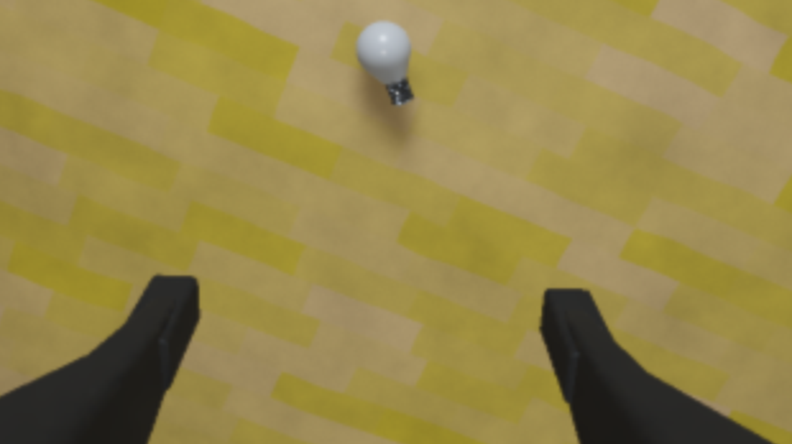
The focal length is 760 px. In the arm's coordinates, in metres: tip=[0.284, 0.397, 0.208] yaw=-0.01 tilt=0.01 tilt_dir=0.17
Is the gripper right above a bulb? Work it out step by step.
Bulb: at (387, 59)
Where the gripper would land: (375, 74)
Offset right in the picture: about 0.005 m
Offset up in the picture: about 0.009 m
Picture right, in the arm's axes = (cos(yaw), sin(yaw)) = (cos(-0.01), sin(-0.01)) = (1.000, -0.010)
Picture up, in the arm's axes = (-sin(yaw), cos(yaw)) = (0.010, 1.000)
Move = offset right * picture right + offset up * picture up = 0.005 * (1.000, -0.010) + 0.009 * (0.010, 1.000) = (0.005, 0.009) m
Target = tip + move = (0.284, 0.397) + (0.005, 0.009) = (0.289, 0.406) m
Length of the move = sqrt(0.005^2 + 0.009^2) = 0.010 m
Lined up (within 0.02 m)? 0.010 < 0.02, so yes
